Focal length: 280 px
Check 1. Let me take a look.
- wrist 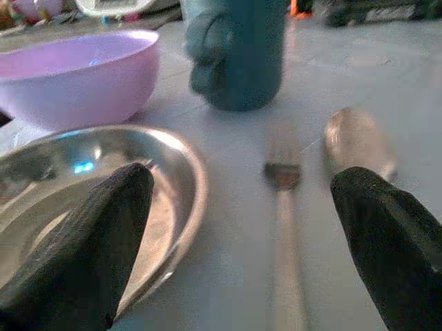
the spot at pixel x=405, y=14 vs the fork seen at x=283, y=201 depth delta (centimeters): 28.1
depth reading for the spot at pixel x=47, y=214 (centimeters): 16.0
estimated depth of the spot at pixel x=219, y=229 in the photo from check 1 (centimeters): 14.0
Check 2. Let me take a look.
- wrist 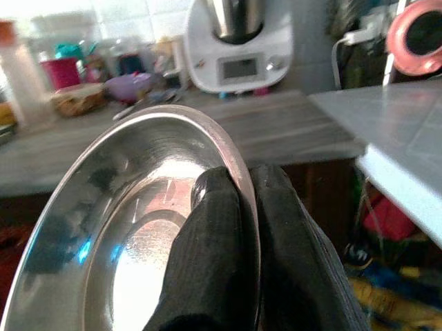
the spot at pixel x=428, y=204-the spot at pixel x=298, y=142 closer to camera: spot at pixel x=428, y=204
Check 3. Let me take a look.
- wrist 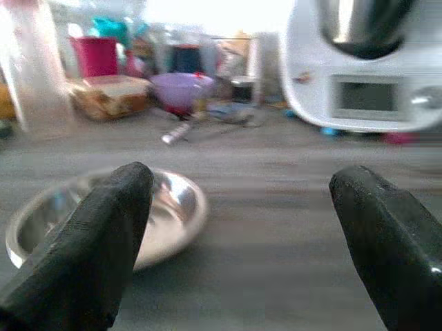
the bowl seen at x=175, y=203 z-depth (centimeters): 25.4
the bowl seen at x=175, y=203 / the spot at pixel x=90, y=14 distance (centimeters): 70.4
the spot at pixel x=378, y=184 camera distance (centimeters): 7.9
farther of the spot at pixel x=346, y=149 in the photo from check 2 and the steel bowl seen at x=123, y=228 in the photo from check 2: spot at pixel x=346, y=149 in the photo from check 2
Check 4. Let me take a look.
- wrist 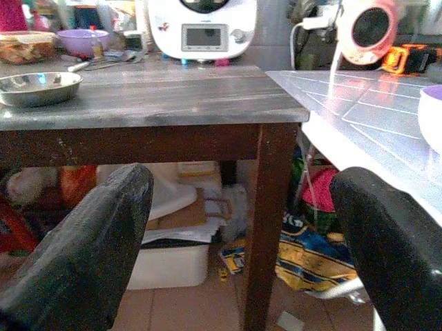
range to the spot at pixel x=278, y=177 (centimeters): 48.9
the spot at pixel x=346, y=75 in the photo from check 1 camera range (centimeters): 29.0
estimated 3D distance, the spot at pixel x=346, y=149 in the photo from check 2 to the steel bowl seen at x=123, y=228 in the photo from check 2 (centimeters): 30.7
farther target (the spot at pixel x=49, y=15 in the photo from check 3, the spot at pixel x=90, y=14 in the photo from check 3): spot at pixel x=90, y=14 in the photo from check 3
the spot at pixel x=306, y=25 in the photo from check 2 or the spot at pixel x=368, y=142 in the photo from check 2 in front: spot at pixel x=368, y=142 in the photo from check 2
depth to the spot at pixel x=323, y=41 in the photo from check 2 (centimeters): 92.6
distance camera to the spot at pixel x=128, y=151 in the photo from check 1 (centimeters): 18.2
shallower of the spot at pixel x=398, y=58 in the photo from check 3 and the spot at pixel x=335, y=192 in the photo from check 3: spot at pixel x=335, y=192 in the photo from check 3
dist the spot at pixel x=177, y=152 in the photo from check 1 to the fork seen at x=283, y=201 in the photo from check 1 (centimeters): 6.5
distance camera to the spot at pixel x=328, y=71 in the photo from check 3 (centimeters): 48.2
